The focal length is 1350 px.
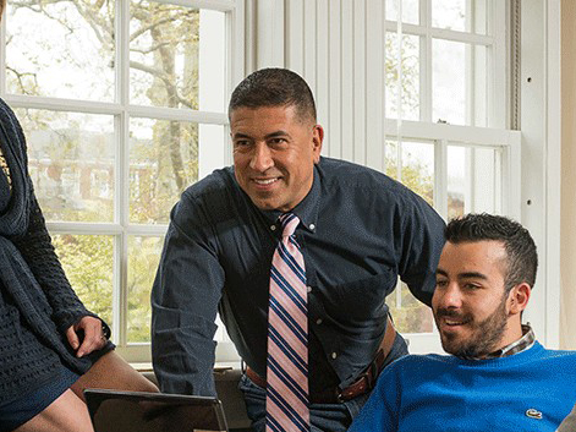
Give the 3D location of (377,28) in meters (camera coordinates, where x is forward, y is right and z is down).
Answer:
(4.09, 0.27, -0.56)

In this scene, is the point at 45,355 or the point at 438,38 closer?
the point at 45,355

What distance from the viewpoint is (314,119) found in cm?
318

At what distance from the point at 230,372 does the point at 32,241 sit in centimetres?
83

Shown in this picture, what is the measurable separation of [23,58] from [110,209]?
466 mm

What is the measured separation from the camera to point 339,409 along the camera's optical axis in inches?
126

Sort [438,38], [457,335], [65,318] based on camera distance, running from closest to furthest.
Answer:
1. [457,335]
2. [65,318]
3. [438,38]

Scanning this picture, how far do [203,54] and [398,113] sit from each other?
0.73 m

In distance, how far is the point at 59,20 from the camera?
356 cm

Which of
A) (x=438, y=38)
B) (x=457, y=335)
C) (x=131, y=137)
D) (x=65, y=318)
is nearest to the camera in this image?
(x=457, y=335)

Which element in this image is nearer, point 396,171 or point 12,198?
point 12,198

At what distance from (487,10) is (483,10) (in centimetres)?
2

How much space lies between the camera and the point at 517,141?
4.65 meters

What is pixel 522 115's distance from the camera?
15.3 feet

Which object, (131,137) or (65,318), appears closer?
(65,318)

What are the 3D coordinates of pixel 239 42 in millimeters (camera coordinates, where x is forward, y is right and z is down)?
(3881, -141, -498)

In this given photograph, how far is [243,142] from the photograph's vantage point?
122 inches

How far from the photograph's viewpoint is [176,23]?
12.5 ft

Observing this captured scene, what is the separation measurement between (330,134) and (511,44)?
1002mm

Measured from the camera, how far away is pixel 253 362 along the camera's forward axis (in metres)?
3.27

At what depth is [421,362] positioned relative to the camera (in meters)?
2.51

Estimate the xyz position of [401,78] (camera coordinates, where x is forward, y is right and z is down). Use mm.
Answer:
(4332, 360, -435)

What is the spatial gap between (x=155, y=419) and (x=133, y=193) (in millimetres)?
1775
